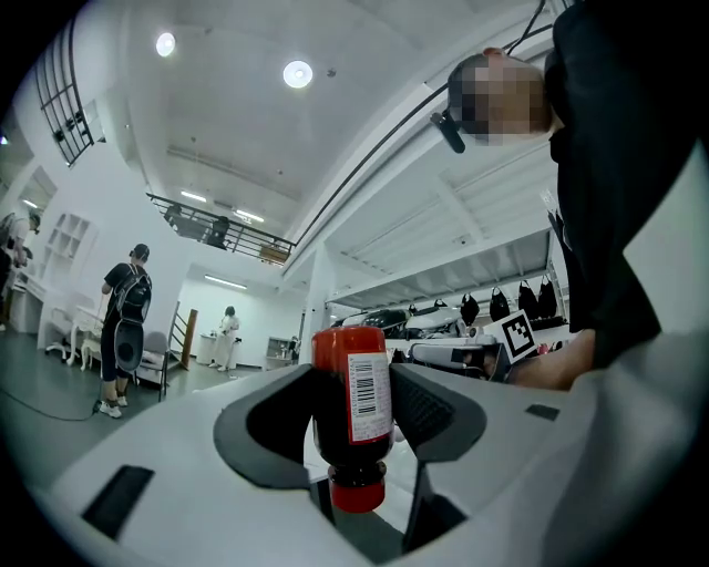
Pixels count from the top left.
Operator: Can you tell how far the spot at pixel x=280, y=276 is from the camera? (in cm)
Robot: 428.0 cm.
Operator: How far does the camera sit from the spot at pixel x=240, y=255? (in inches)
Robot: 144.3 in.
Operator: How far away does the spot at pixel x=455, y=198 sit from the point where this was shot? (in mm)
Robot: 1353 mm.
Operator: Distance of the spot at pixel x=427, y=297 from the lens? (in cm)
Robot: 145.8 cm.
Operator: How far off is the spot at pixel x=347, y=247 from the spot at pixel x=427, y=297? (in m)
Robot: 1.631 m.
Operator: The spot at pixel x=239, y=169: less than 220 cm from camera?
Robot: Nope.
